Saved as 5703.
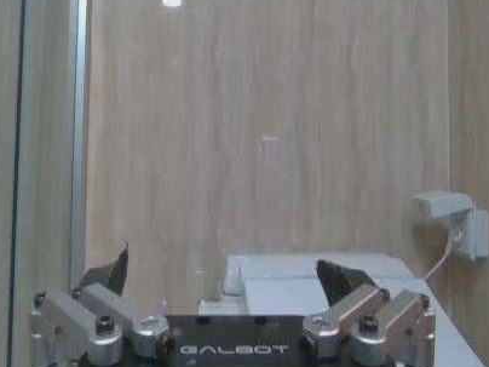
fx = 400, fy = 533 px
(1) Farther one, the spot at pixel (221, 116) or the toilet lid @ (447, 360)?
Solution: The spot at pixel (221, 116)
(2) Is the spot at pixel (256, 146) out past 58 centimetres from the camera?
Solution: Yes
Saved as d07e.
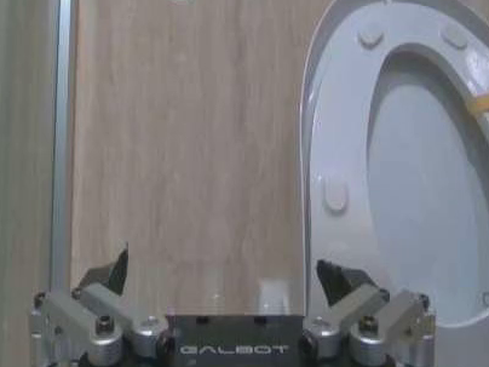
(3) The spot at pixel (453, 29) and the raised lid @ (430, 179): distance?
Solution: 17.2 centimetres
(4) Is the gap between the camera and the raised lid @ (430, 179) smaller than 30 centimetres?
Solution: No
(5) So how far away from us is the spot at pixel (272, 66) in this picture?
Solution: 80.5 centimetres
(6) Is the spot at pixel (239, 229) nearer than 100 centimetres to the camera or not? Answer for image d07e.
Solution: Yes
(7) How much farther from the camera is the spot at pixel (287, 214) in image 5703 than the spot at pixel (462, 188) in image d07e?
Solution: 42.6 centimetres
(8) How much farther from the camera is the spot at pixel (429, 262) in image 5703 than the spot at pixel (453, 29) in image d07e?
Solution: 46.8 centimetres
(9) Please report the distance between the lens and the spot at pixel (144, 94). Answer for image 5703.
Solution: 99.7 centimetres
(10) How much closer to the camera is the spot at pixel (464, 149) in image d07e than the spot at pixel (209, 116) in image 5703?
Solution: 41.4 centimetres
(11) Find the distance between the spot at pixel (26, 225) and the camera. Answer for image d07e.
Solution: 61.8 centimetres
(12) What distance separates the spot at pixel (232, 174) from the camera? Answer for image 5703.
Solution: 101.8 centimetres
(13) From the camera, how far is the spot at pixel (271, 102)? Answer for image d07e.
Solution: 80.0 centimetres
